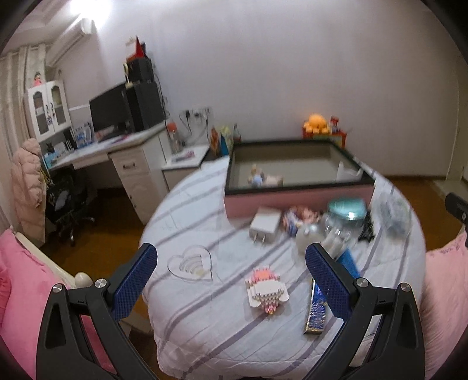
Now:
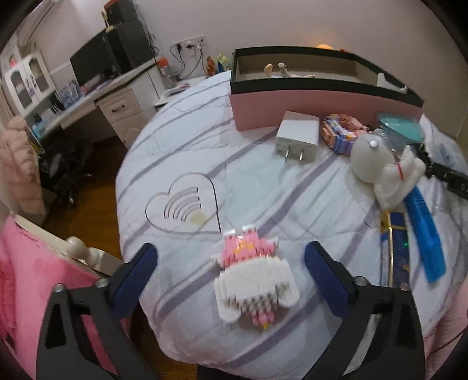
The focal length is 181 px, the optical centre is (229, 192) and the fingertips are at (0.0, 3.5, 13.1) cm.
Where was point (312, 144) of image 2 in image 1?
[271, 232]
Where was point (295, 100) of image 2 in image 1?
[266, 199]
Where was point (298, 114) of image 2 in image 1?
[267, 209]
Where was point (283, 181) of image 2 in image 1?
[251, 254]
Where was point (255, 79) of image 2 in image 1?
[239, 189]
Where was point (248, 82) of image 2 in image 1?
[236, 190]
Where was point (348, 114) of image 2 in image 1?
[304, 204]
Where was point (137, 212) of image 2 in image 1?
[162, 266]
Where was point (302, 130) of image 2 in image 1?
[267, 222]
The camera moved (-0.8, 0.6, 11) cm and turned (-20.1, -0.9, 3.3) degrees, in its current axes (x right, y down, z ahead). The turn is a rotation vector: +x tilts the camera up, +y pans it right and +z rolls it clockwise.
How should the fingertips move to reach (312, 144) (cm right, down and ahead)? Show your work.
Same point in image 1: (271, 232)
Lens distortion: too large to triangulate
Depth by eye ≈ 13.9 cm
Right of the camera ≈ 7.1 cm
Down from the camera ≈ -4.1 cm
From the fingertips = (right, down, depth) − fingertips = (7.1, -4.1, 13.9) − (0.0, 3.5, 13.1) = (7.1, -7.6, 0.8) cm
Would the fingertips close on that exact spot? no
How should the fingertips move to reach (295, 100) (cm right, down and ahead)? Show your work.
Same point in image 1: (266, 199)
Lens distortion: too large to triangulate
Depth by eye ≈ 15.9 cm
Right of the camera ≈ 6.8 cm
Down from the camera ≈ -9.5 cm
From the fingertips = (right, down, depth) − fingertips = (6.8, -9.5, 15.9) − (0.0, 3.5, 13.1) = (6.8, -13.0, 2.8) cm
Would the fingertips close on that exact spot? no
